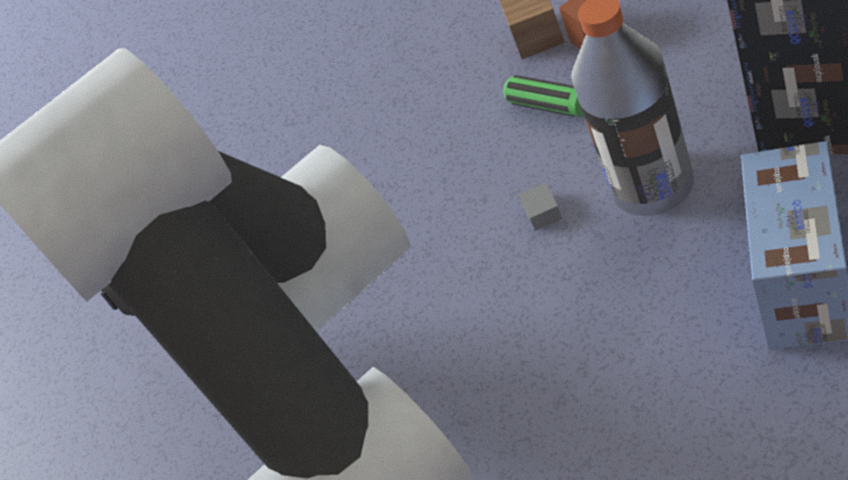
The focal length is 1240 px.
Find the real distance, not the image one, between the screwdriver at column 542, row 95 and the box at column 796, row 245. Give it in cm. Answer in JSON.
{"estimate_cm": 32.8}
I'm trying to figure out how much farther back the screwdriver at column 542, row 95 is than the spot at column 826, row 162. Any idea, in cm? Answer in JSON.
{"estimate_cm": 23.0}
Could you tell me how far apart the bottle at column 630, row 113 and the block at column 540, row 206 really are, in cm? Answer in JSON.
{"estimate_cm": 13.7}
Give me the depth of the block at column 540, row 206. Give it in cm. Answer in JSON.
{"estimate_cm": 101.5}
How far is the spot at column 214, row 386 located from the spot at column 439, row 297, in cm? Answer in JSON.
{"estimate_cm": 37.6}
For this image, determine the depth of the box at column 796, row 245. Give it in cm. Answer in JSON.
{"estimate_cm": 82.4}
